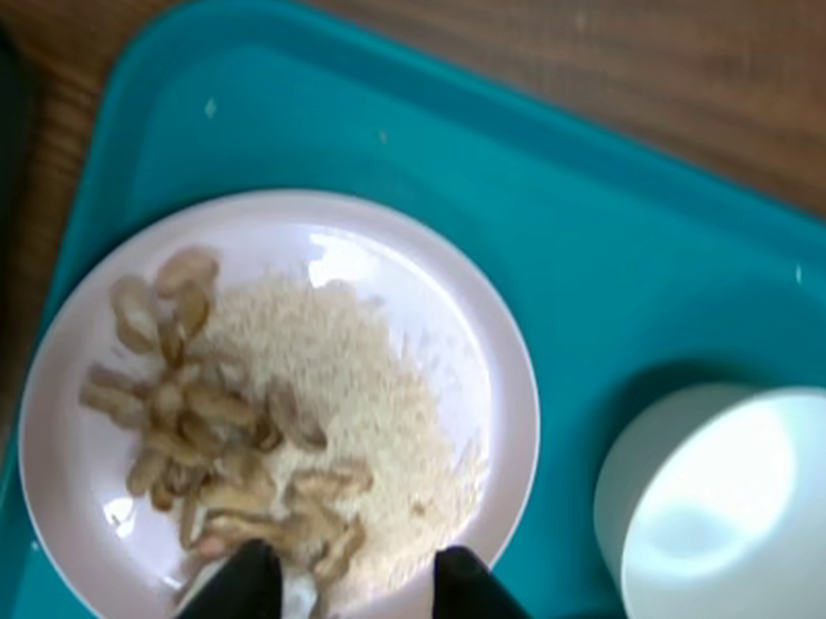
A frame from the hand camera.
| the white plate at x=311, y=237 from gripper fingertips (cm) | 16.2 |
